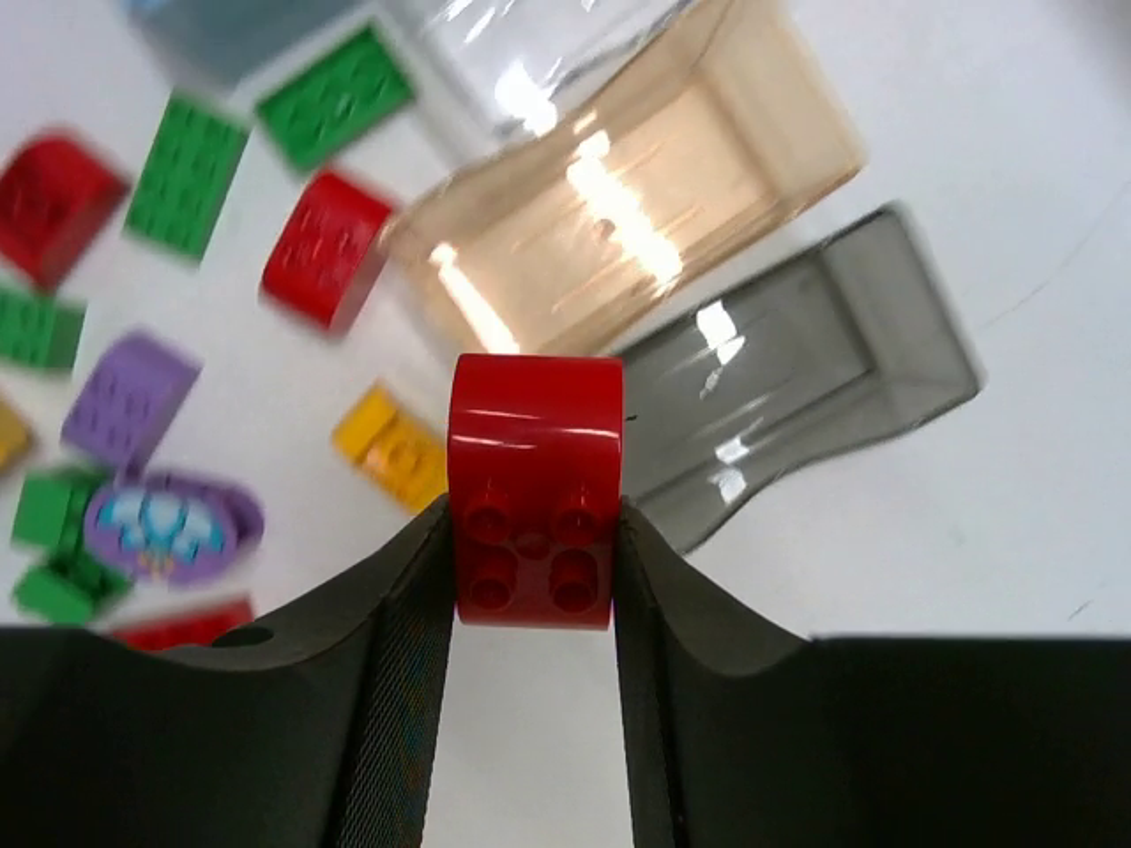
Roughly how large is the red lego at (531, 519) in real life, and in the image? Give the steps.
True span ≈ 5.3 cm
Edges: (528, 624), (538, 357)
Span in the image = √((538 − 528)² + (624 − 357)²) = 267 px
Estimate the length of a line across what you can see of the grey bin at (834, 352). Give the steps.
True span ≈ 8.7 cm
Edges: (730, 292), (820, 458)
Span in the image = √((820 − 730)² + (458 − 292)²) = 189 px
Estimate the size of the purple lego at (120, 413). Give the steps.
True span ≈ 5.7 cm
Edges: (95, 457), (163, 343)
Span in the image = √((163 − 95)² + (457 − 343)²) = 133 px
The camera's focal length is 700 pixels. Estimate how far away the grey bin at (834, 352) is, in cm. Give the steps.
Distance from the camera = focal length × true span / span in the image = 700 × 8.7 / 189 = 32.2 cm
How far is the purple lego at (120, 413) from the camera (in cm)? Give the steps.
Distance from the camera = focal length × true span / span in the image = 700 × 5.7 / 133 = 30.0 cm
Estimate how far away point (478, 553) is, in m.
0.132
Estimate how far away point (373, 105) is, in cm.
29.0
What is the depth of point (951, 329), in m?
0.256
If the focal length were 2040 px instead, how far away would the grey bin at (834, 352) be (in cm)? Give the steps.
Distance from the camera = focal length × true span / span in the image = 2040 × 8.7 / 189 = 93.9 cm
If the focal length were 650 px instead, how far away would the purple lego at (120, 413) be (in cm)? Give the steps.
Distance from the camera = focal length × true span / span in the image = 650 × 5.7 / 133 = 27.9 cm
